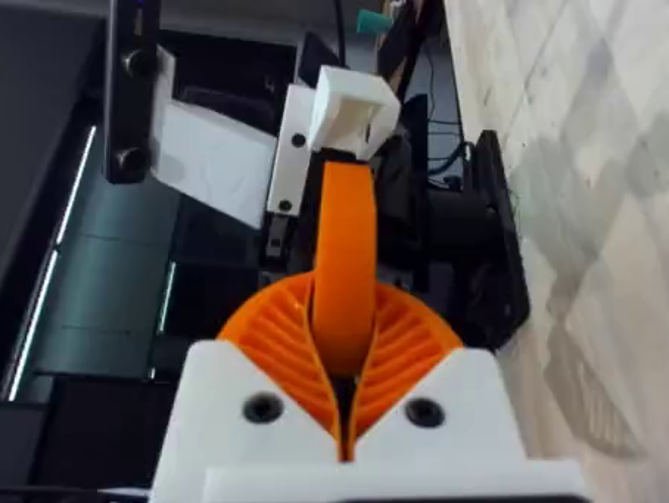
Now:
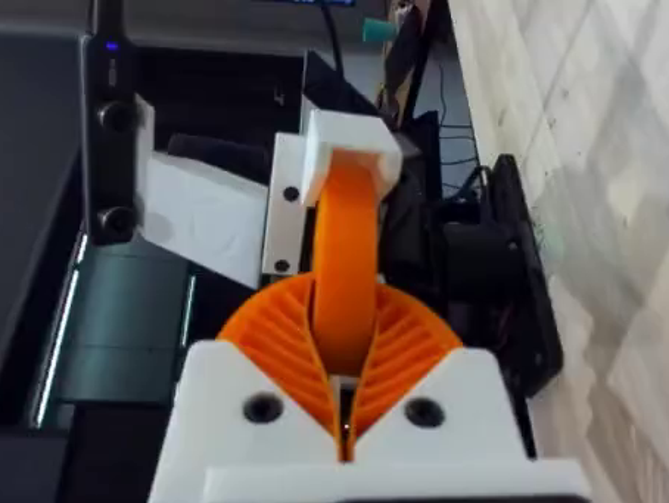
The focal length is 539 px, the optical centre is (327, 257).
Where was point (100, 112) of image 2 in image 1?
[126, 59]
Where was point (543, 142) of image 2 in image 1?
[522, 117]
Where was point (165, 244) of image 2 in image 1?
[177, 184]
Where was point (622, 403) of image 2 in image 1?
[578, 342]
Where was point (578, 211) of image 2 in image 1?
[549, 178]
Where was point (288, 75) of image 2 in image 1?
[279, 65]
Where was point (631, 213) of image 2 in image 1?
[595, 174]
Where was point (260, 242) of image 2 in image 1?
[265, 187]
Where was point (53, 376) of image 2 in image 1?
[31, 351]
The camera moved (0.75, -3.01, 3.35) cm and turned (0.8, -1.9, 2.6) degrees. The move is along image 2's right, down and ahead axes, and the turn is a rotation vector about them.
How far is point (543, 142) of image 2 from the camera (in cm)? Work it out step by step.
Same point in image 1: (522, 117)
Lens distortion: small
Corrected for the turn = (522, 117) rotated by (-0.8, 1.9, -2.6) degrees = (535, 114)
Parallax in y = 114 - 142 = -28 px
Pixels from centre = 114 - 257 = -143 px
Depth = (focal length · move down - pixels from centre · move ahead) / parallax = (539 · (-3.01) - (-143) · 3.35) / (-28) = (-1622.39 - (-479.05)) / (-28) = -1143.34 / (-28) = 40.8 cm
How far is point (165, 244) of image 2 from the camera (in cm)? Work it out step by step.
Same point in image 1: (177, 184)
Lens distortion: small
Corrected for the turn = (177, 184) rotated by (-0.8, 1.9, -2.6) degrees = (193, 199)
Parallax in y = 199 - 244 = -45 px
Pixels from centre = 199 - 257 = -58 px
Depth = (focal length · move down - pixels from centre · move ahead) / parallax = (539 · (-3.01) - (-58) · 3.35) / (-45) = (-1622.39 - (-194.3)) / (-45) = -1428.09 / (-45) = 31.7 cm
